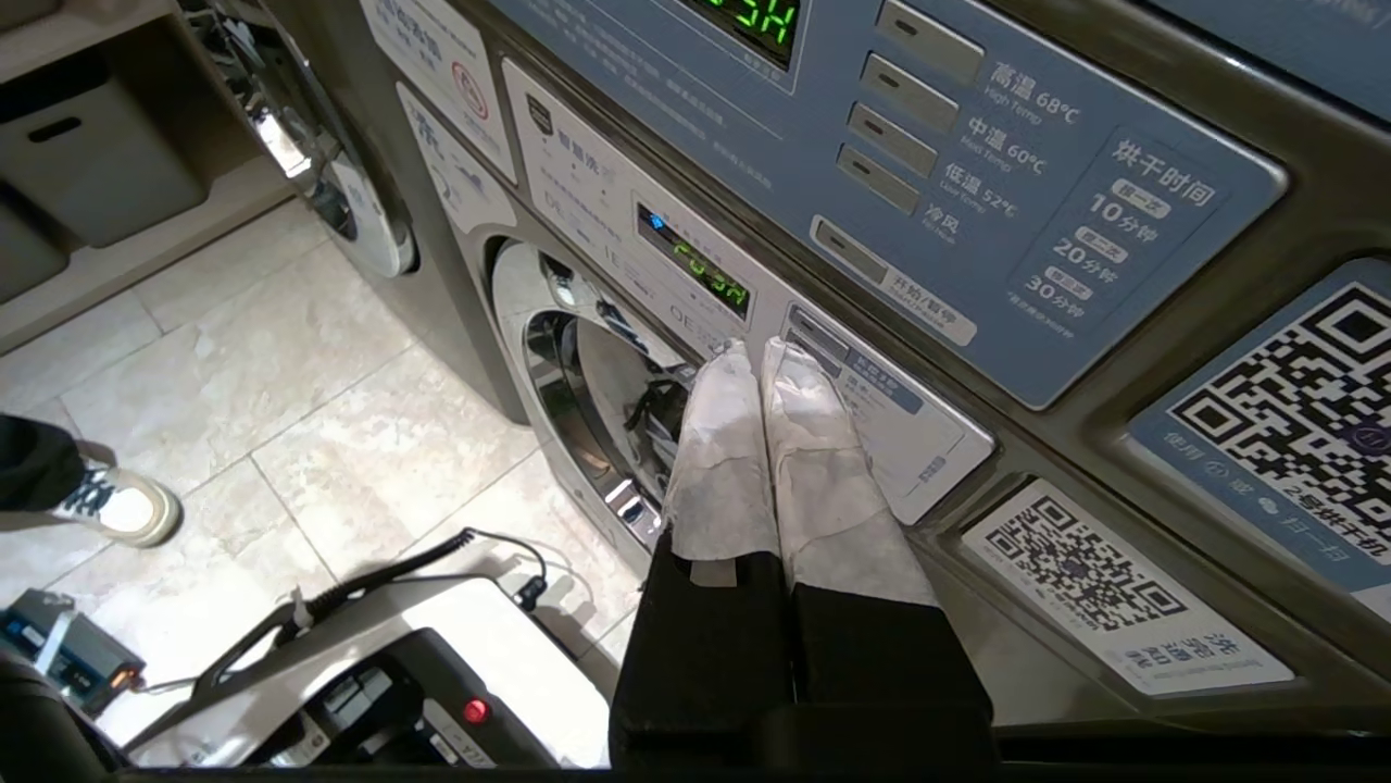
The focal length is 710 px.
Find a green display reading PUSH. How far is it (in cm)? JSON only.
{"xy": [722, 286], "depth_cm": 32.3}
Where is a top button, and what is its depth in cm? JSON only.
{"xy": [939, 47], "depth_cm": 17.0}
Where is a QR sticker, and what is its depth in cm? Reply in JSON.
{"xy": [1291, 409], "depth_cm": 17.5}
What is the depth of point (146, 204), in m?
1.502
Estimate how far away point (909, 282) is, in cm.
23.2
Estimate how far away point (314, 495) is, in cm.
133.3
